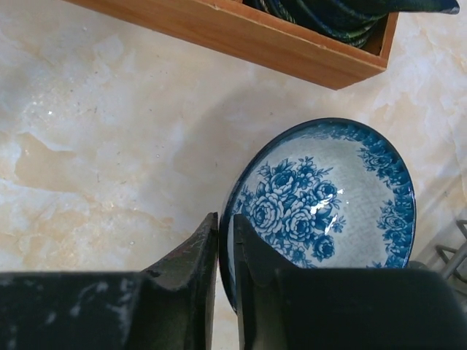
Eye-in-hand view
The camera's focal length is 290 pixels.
> Tell me whether the blue-white floral bowl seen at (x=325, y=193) is left or right of the end effector.
right
> Along the gripper's pointing direction, would the blue-white floral bowl lie beyond a 0.014 meters advance? Return a boolean.
true
> how far is the hand from the wooden tray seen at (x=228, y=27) at the finger tips
~0.10 meters
